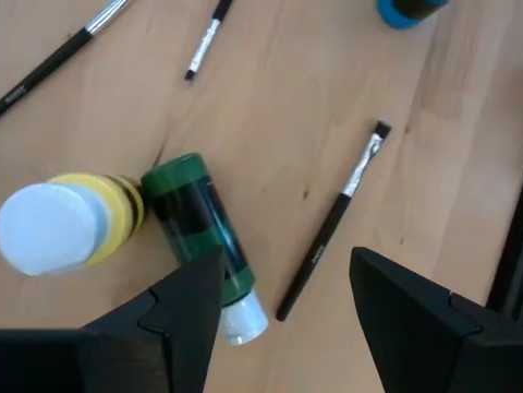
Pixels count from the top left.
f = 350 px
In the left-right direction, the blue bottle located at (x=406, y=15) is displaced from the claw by 7.7 centimetres right.
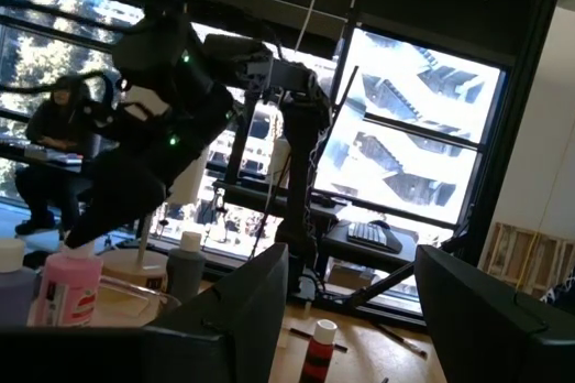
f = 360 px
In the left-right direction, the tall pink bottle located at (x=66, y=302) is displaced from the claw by 25.9 centimetres left.
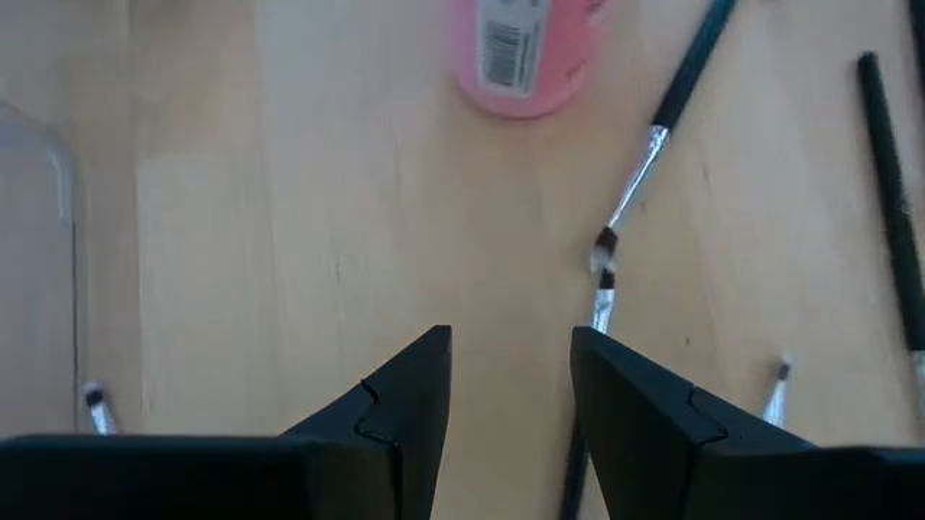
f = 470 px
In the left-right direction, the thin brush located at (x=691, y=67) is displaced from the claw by 6.9 centimetres right.
